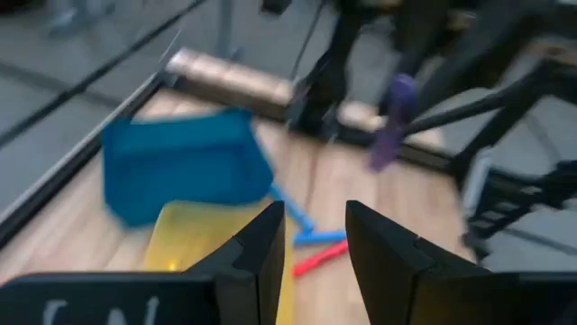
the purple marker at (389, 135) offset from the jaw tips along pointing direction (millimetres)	65
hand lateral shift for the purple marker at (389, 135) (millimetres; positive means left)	-46
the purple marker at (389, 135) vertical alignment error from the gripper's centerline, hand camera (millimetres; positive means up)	14
